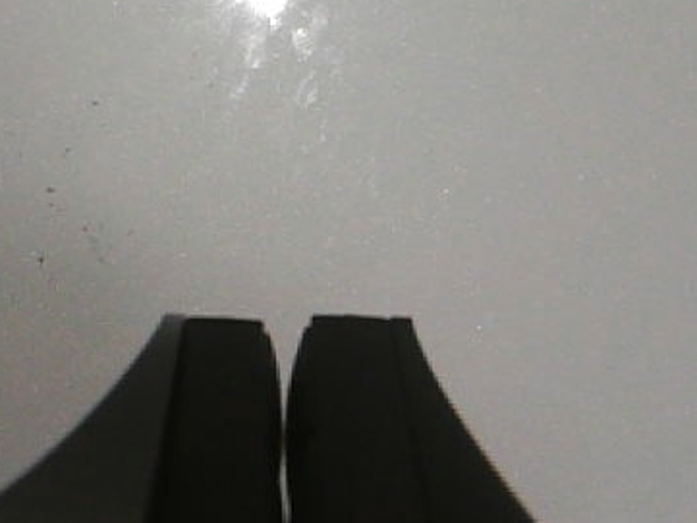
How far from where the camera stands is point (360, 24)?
27.9cm

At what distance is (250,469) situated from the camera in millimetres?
87

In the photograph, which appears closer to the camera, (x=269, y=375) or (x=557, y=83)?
(x=269, y=375)

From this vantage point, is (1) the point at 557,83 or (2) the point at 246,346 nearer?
(2) the point at 246,346

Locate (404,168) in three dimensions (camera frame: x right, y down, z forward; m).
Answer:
(0.016, -0.026, 0.268)

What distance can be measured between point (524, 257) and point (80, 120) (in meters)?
0.135

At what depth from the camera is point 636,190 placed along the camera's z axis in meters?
0.264

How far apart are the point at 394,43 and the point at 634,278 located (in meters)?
0.094

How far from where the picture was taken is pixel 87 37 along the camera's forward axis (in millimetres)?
283

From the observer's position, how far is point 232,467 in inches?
3.44

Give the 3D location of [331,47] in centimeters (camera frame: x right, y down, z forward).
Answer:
(-0.5, -6.4, 27.8)

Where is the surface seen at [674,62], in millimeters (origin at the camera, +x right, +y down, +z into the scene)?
(92, -56, 272)

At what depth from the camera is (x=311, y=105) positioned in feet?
0.899

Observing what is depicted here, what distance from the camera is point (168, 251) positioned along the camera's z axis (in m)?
0.266

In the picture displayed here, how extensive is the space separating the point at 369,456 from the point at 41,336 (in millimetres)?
194

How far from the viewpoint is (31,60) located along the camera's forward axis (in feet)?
0.925

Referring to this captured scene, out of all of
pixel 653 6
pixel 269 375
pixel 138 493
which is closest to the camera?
pixel 138 493

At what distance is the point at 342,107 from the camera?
0.273 m

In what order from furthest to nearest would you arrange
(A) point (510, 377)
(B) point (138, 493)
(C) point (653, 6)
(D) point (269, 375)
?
(C) point (653, 6) > (A) point (510, 377) > (D) point (269, 375) > (B) point (138, 493)

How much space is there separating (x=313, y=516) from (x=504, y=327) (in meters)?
0.181

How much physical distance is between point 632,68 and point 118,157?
0.150 m

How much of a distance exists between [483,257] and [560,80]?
2.25 inches
